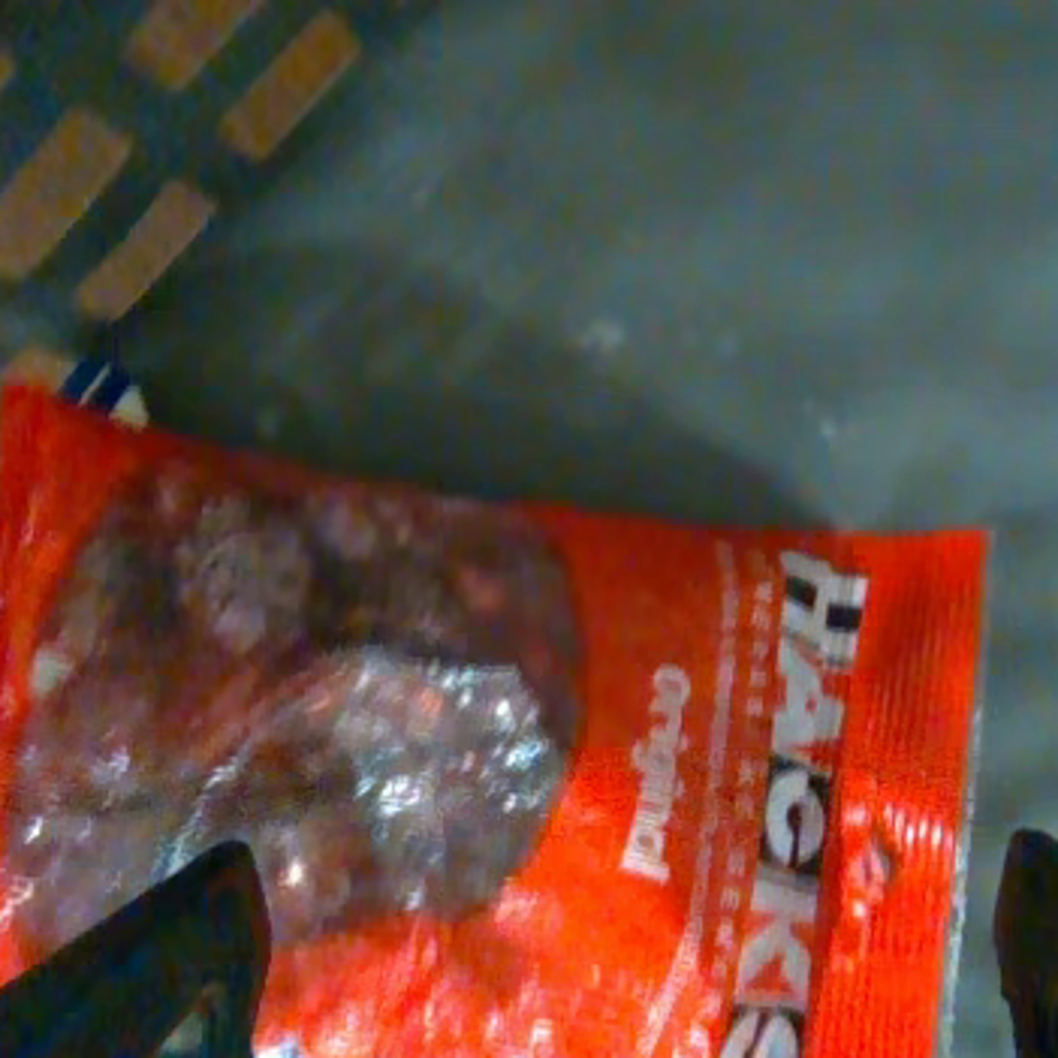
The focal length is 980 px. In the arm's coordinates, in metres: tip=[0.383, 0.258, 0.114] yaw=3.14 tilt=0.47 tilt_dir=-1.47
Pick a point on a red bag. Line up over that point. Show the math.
Red bag: pixel (571, 736)
Spot straight below the gripper: (649, 780)
Error right in the picture ≈ -0.012 m
Error up in the picture ≈ 0.007 m
Picture right, in the arm's axes = (cos(yaw), sin(yaw)) = (cos(3.14), sin(3.14)) = (-1.000, 0.002)
Picture up, in the arm's axes = (-sin(yaw), cos(yaw)) = (-0.002, -1.000)
Move = error right × picture right + error up × picture up = -0.012 × (-1.000, 0.002) + 0.007 × (-0.002, -1.000) = (0.012, -0.007) m
New position = tip + move = (0.383, 0.258) + (0.012, -0.007) = (0.395, 0.251) m
Length of the move = √(0.012² + (-0.007)²) = 0.014 m
Lined up already (within 0.02 m)? 0.014 < 0.02, so yes
